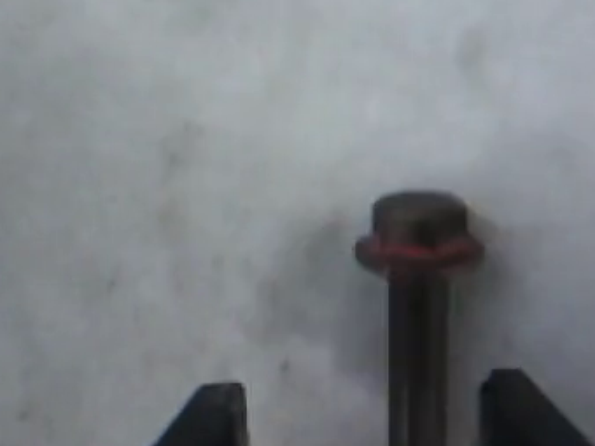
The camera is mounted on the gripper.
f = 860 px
Distance to point (375, 397) exceeds distance to point (497, 434) by how much, in mm?
=> 48 mm
Estimate depth: point (524, 263). (Unit: mm)
=> 143 mm
Estimate the distance that separates point (375, 397) and point (492, 340). (Unit: mm)
=> 23 mm
Say whether point (492, 340) is located less than 60 mm from the camera that shot this.
=> no
How far does the camera sit from point (422, 172), in mm?
=> 142 mm
